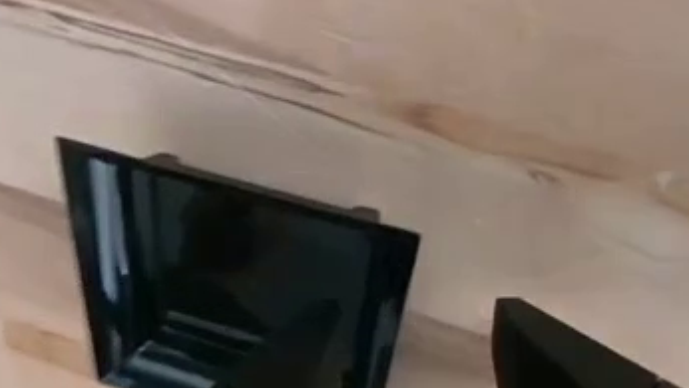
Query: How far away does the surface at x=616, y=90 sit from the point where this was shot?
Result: 3.8 inches
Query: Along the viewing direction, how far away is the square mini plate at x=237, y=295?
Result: 5.1 inches
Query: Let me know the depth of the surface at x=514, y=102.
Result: 4.1 inches
